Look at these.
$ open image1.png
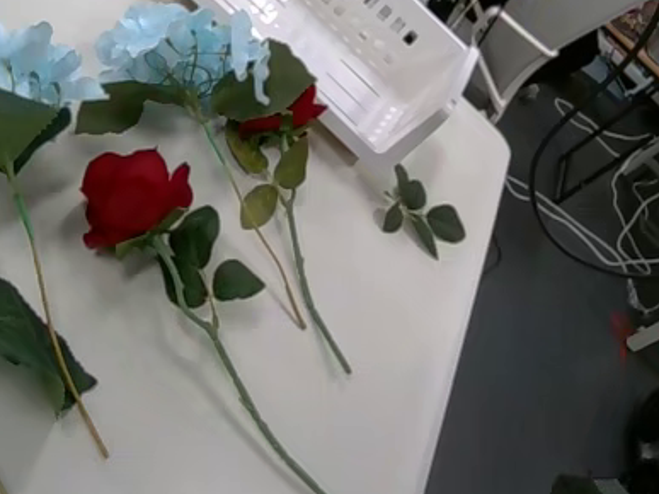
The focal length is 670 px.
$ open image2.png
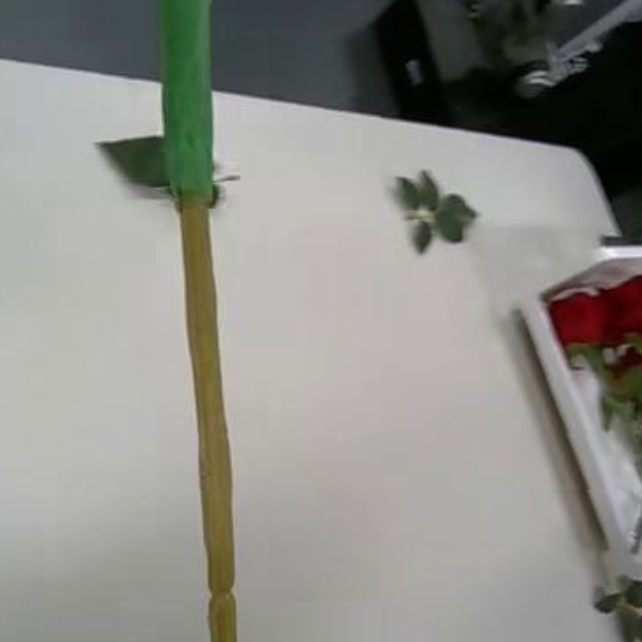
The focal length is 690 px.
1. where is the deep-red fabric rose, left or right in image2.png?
Right
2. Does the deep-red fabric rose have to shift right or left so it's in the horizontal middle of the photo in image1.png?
Right
